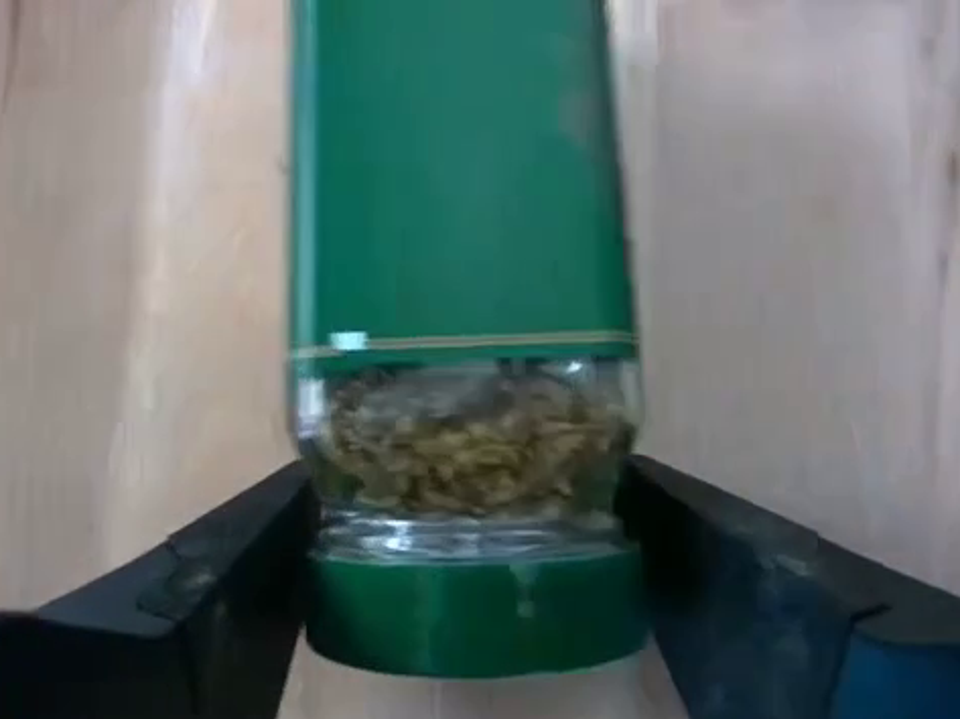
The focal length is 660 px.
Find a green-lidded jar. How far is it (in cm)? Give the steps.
Pixel: (465, 372)
Opposite edges: (291, 341), (634, 332)
Span in pixels = √((634 − 291)² + (341 − 332)²) = 343 px
Physical span ≈ 4.5 cm
Depth = focal length × physical span ÷ span in pixels = 660 × 4.5 ÷ 343 = 8.7 cm
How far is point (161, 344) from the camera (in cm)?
12.3
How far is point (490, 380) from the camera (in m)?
0.082
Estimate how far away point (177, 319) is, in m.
0.123
